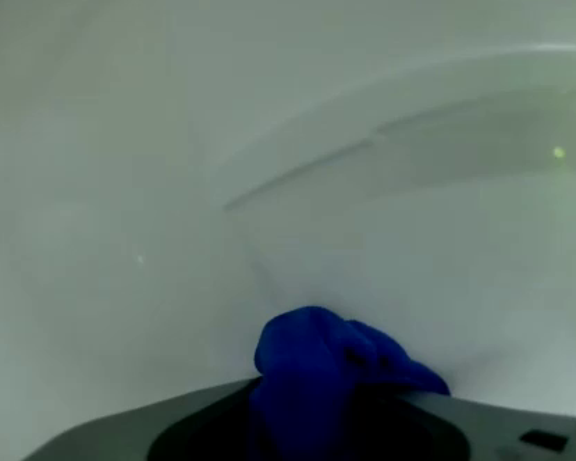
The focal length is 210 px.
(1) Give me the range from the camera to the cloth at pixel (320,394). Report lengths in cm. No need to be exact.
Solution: Approximately 6 centimeters.
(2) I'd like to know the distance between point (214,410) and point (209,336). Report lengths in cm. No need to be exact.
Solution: Around 6 centimeters, point to point.
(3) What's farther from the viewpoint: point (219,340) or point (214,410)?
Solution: Point (219,340) is farther.
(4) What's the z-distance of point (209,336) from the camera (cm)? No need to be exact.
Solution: Somewhere near 10 centimeters.
